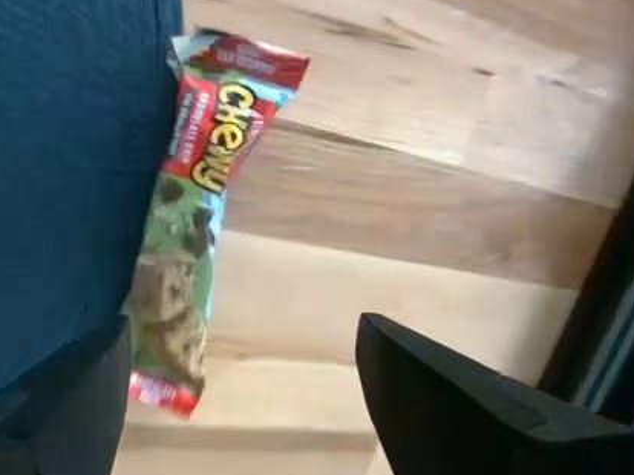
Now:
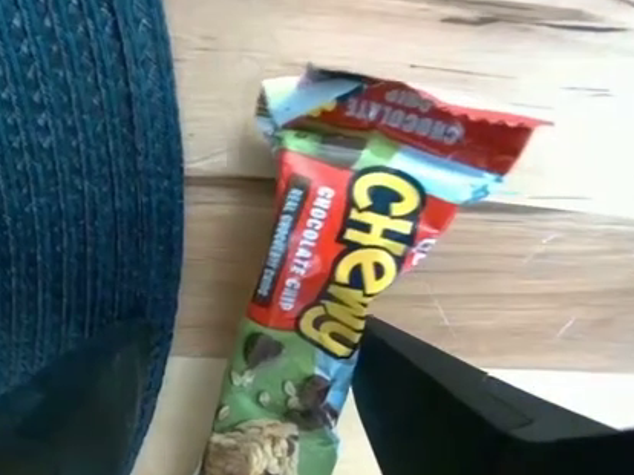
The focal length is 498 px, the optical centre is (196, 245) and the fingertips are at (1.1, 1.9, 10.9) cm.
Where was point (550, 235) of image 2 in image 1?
[383, 164]
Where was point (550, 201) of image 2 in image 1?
[383, 141]
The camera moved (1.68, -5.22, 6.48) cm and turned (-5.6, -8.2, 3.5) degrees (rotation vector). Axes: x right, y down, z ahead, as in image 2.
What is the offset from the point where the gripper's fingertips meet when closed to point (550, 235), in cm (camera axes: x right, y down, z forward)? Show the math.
Same point in image 1: (383, 164)
Lens distortion: small
Corrected for the turn = (383, 164) rotated by (5.6, 8.2, -3.5) degrees = (468, 91)
Shift in y = 91 − 235 = -144 px
Pixels from centre = 91 − 245 = -154 px
Depth = (focal length × move down − pixels from centre × move ahead) / shift = (498 × (-5.22) − (-154) × 6.48) / (-144) = (-2599.56 − (-997.92)) / (-144) = -1601.64 / (-144) = 11.1 cm
Right of the camera = (x − centre x) × depth / focal length = (550 − 196) × 11.1 / 498 = 7.9 cm
Down from the camera = (y − centre y) × depth / focal length = (235 − 245) × 11.1 / 498 = -0.2 cm
Offset = (right, down, depth) − fingertips = (7.9, -0.2, 11.1) − (1.1, 1.9, 10.9) = (6.8, -2.1, 0.2) cm
Would the fingertips close on that exact spot? no
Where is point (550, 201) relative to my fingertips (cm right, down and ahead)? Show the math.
Same point in image 1: (383, 141)
Lens distortion: small
Corrected for the turn = (383, 141) rotated by (5.6, 8.2, -3.5) degrees = (467, 65)
Shift in y = 65 − 201 = -136 px
Pixels from centre = 65 − 245 = -180 px
Depth = (focal length × move down − pixels from centre × move ahead) / shift = (498 × (-5.22) − (-180) × 6.48) / (-136) = (-2599.56 − (-1166.4)) / (-136) = -1433.16 / (-136) = 10.5 cm
Right of the camera = (x − centre x) × depth / focal length = (550 − 196) × 10.5 / 498 = 7.5 cm
Down from the camera = (y − centre y) × depth / focal length = (201 − 245) × 10.5 / 498 = -0.9 cm
Offset = (right, down, depth) − fingertips = (7.5, -0.9, 10.5) − (1.1, 1.9, 10.9) = (6.4, -2.8, -0.4) cm
Would the fingertips close on that exact spot? no
